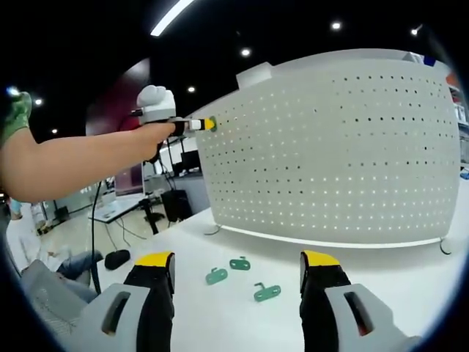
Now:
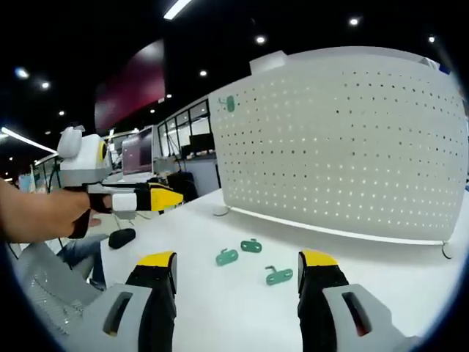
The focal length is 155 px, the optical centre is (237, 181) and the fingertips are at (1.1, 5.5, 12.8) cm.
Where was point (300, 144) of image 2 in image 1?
[289, 159]
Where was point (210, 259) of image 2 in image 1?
[201, 278]
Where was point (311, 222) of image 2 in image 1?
[303, 236]
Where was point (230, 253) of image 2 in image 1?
[219, 272]
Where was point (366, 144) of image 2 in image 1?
[360, 153]
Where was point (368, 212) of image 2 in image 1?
[365, 222]
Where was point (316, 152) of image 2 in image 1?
[307, 166]
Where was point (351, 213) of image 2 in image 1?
[347, 225]
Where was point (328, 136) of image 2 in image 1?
[321, 148]
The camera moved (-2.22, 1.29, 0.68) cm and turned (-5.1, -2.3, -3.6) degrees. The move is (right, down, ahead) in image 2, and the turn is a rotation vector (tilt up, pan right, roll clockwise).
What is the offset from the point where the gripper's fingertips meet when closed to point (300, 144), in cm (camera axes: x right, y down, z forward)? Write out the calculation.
Same point in image 1: (289, 159)
Lens distortion: too large to triangulate
Depth: about 29.0 cm
Right of the camera: about 12.7 cm
Down from the camera: about -7.6 cm
From the fingertips = (right, down, depth) - fingertips = (12.7, -7.6, 29.0) - (1.1, 5.5, 12.8) = (11.6, -13.1, 16.2) cm
If I closed now, would that point be between the fingertips? no
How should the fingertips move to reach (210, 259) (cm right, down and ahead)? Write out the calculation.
Same point in image 1: (201, 278)
Lens distortion: too large to triangulate
Depth: about 27.7 cm
Right of the camera: about -5.3 cm
Down from the camera: about 15.6 cm
From the fingertips = (right, down, depth) - fingertips = (-5.3, 15.6, 27.7) - (1.1, 5.5, 12.8) = (-6.4, 10.1, 14.9) cm
If I closed now, would that point be between the fingertips? no
